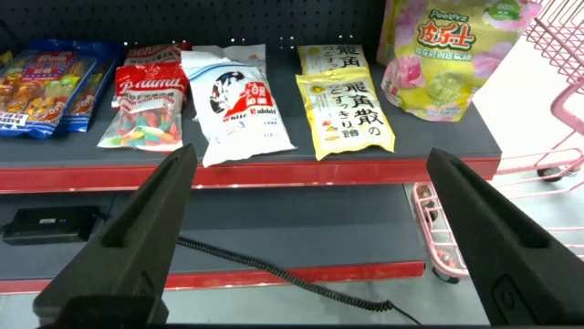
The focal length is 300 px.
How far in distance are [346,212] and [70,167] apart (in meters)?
0.584

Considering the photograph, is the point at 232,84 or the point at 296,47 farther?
the point at 296,47

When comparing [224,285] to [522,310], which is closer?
[522,310]

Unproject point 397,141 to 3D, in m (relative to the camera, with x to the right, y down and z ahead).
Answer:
(0.161, -0.044, 0.457)

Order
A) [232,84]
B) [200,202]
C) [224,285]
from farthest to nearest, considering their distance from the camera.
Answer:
[200,202] → [224,285] → [232,84]

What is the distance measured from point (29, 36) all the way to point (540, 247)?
769 mm

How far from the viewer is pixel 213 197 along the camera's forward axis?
2.666 ft

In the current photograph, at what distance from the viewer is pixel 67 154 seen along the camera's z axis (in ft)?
1.430

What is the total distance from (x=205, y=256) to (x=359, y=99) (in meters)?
0.500

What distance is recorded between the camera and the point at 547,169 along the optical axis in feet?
3.035

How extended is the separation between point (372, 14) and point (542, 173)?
801 mm

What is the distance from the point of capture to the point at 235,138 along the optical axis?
0.408 metres

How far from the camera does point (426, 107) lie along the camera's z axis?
469mm

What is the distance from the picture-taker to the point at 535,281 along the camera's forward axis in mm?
71

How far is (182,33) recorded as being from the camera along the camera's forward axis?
55.9cm

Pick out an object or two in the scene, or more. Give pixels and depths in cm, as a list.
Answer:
- flat black box [50,224]: 75.7 cm

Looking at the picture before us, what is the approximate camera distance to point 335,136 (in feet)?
1.411

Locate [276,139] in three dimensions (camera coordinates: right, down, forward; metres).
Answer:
(-0.021, -0.043, 0.425)
